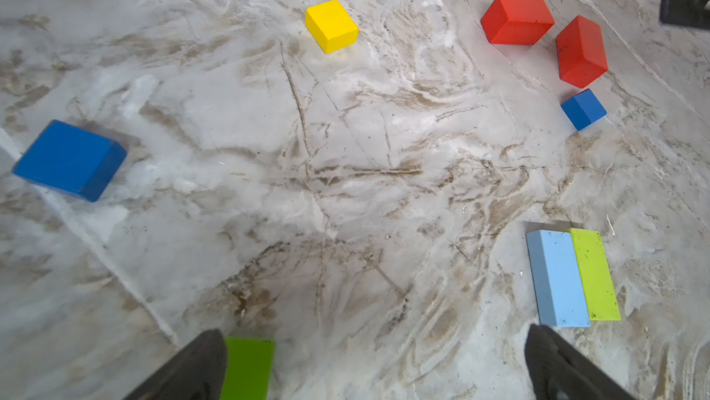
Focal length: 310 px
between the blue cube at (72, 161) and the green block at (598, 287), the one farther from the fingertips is the green block.
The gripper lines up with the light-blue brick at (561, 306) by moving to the right.
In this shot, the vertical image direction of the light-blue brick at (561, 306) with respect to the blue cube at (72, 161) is down.
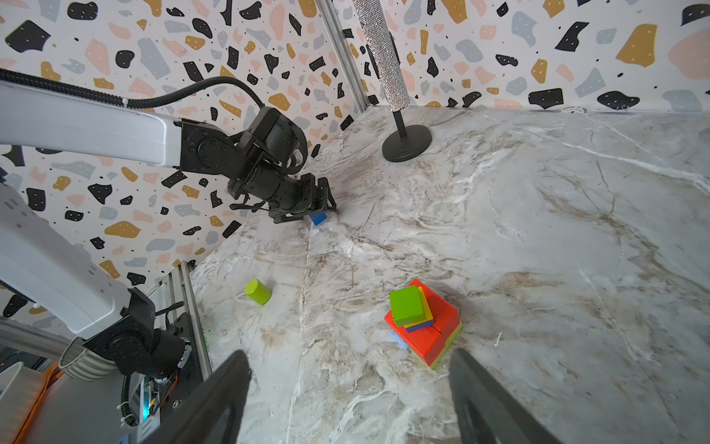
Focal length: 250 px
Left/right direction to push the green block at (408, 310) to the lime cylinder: left.
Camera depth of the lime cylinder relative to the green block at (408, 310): farther.
